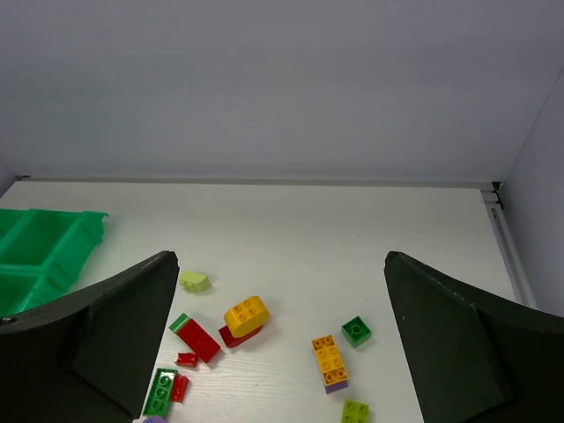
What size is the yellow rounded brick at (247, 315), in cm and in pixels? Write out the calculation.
Actual size ≈ 5.9 cm
Edge pixels: (228, 327), (264, 306)
Size in the image = √((264 − 228)² + (327 − 306)²) = 42 px
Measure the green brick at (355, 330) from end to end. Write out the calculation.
Actual size ≈ 3.5 cm
Edge pixels: (349, 322), (363, 341)
Size in the image = √((363 − 349)² + (341 − 322)²) = 24 px
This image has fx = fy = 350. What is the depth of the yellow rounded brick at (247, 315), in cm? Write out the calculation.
Depth = focal length × actual size / size in the image = 350 × 5.9 / 42 = 49.2 cm
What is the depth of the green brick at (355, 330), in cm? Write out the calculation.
Depth = focal length × actual size / size in the image = 350 × 3.5 / 24 = 51.0 cm
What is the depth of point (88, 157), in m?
0.82
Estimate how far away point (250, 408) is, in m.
0.47
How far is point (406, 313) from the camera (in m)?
0.12
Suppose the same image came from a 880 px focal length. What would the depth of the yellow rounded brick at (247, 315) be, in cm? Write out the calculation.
Depth = focal length × actual size / size in the image = 880 × 5.9 / 42 = 123.6 cm
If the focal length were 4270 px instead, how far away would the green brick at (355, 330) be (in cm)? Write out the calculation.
Depth = focal length × actual size / size in the image = 4270 × 3.5 / 24 = 622.7 cm
